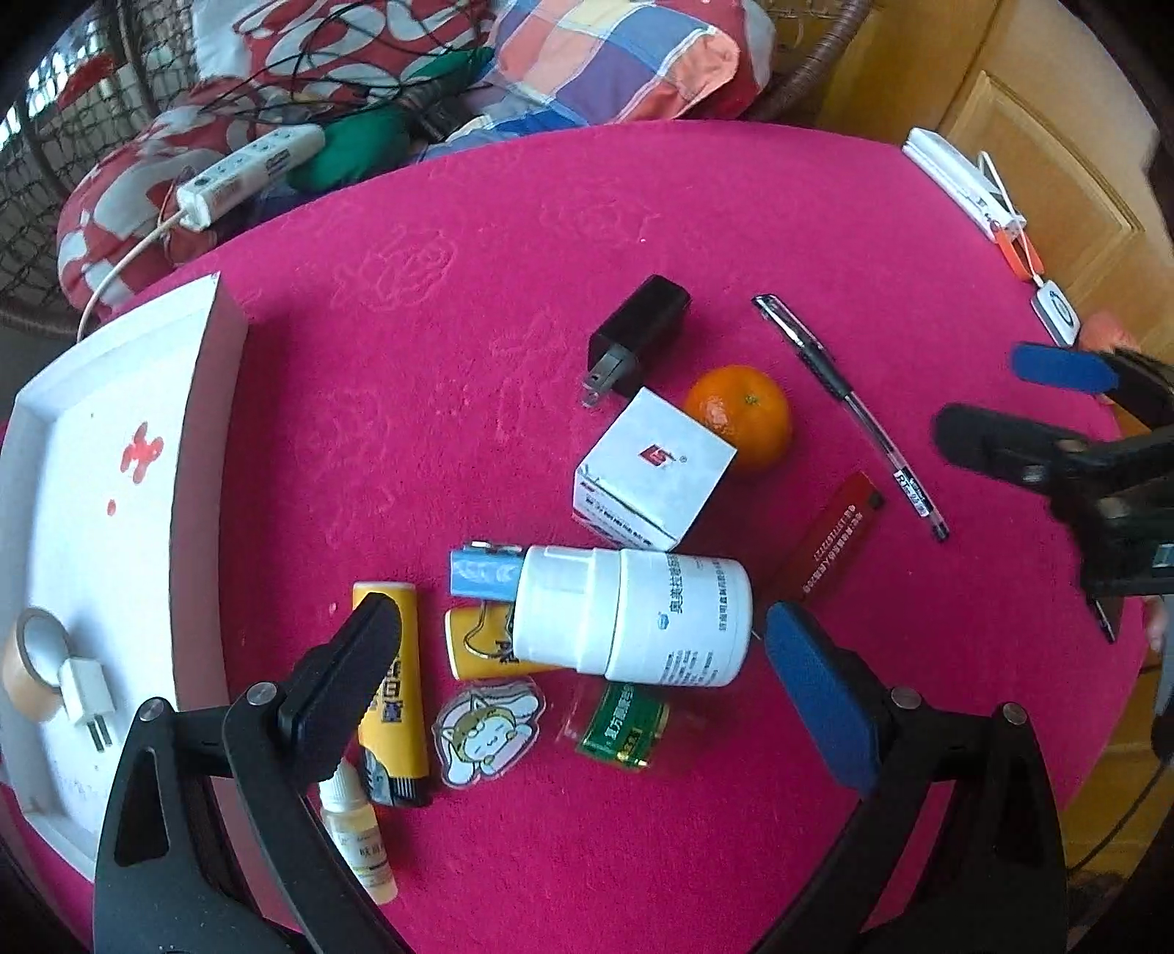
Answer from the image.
Prompt: Please compare the yellow tube and the black charger and say which is nearer to the camera.
Response: the yellow tube

Prompt: For the log: distance between the power strip located at x=250, y=173 and the small dropper bottle located at x=360, y=837? Round it.
Response: 16 inches

Prompt: For the pen and the white tray, whose distance to the camera is larger?
Response: the pen

Prompt: How far would I have to move to get from the pen located at x=830, y=374 to the red strip located at x=833, y=540 in a straight line? Round it.
Response: 3 inches

